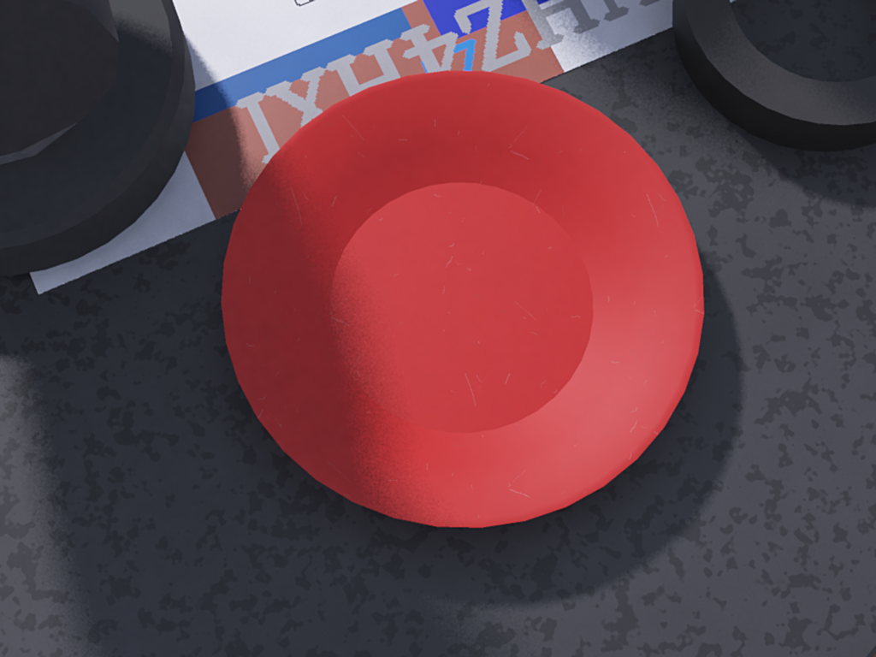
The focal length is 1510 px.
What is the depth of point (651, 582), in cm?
52.6
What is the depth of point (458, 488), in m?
0.519
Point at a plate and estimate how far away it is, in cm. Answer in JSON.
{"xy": [462, 298], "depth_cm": 55.2}
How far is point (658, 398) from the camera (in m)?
0.525
